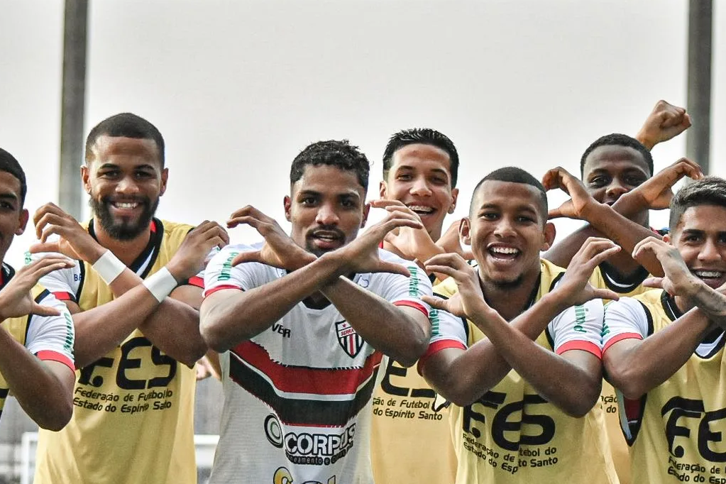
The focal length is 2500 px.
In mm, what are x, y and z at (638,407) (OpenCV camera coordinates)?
(916, 549, 8293)

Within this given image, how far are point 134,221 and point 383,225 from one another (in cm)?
151

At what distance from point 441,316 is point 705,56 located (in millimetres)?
28239

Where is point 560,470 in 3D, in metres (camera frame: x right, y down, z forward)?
(0.69, 0.79, 8.66)

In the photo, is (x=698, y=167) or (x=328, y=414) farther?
(x=698, y=167)

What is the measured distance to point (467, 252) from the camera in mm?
10881

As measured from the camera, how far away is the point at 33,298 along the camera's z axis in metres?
8.60

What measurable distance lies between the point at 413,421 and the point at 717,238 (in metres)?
2.24

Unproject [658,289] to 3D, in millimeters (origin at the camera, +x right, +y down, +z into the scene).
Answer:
(1027, 164, 8673)

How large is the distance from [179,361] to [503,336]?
156 cm

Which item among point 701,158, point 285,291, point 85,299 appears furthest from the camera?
point 701,158

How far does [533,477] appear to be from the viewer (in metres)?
8.64

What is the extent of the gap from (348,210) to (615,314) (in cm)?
99

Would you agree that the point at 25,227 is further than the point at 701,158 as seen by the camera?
No

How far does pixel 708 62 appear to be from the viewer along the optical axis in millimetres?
36519

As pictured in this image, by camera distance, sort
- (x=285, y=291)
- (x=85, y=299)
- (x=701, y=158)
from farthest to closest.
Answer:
(x=701, y=158), (x=85, y=299), (x=285, y=291)

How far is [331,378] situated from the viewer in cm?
858

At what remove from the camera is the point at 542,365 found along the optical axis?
7949 millimetres

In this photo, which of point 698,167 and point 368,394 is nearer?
point 368,394

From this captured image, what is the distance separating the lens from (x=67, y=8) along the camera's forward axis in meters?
39.6

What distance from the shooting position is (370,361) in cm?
880

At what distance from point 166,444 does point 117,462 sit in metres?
0.21

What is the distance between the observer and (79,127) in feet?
126
